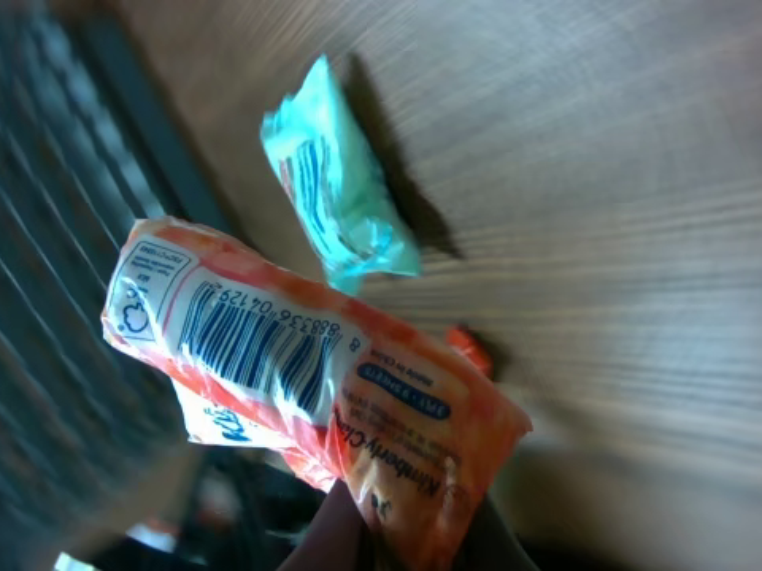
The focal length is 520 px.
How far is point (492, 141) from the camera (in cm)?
22.4
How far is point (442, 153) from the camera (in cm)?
24.5
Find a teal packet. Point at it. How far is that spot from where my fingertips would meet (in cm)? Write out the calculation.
Where the fingertips would meet: pixel (411, 473), depth ~ 9.5 cm
Teal packet: pixel (327, 168), depth ~ 26.4 cm
Forward = object depth - fingertip depth = 26.4 - 9.5 = 16.9 cm
Right of the fingertips ~ -4.3 cm
Down from the fingertips ~ -9.4 cm
Distance = sqrt(forward**2 + right**2 + down**2) = sqrt(16.9**2 + (-4.3)**2 + (-9.4)**2) = 19.8 cm
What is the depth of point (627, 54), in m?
0.171
